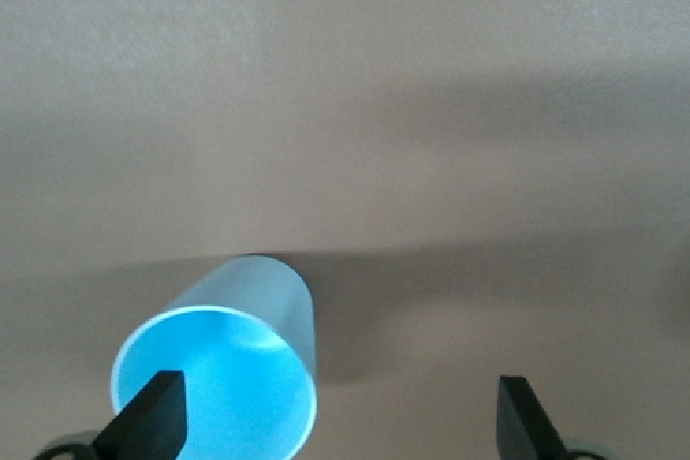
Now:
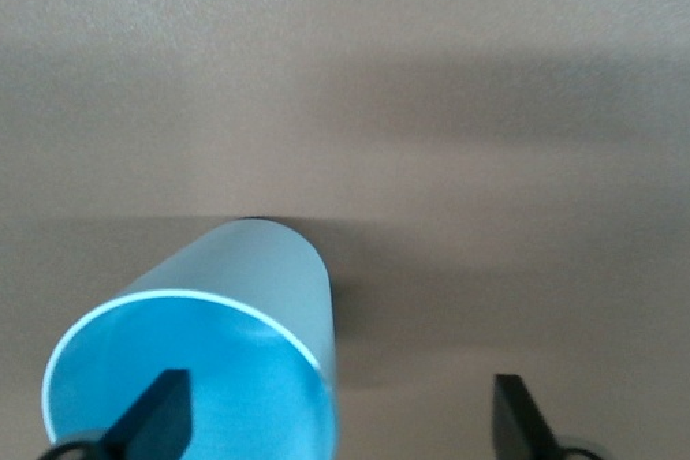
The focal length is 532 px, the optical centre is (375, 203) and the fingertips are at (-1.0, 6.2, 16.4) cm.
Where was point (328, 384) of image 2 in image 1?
[311, 376]
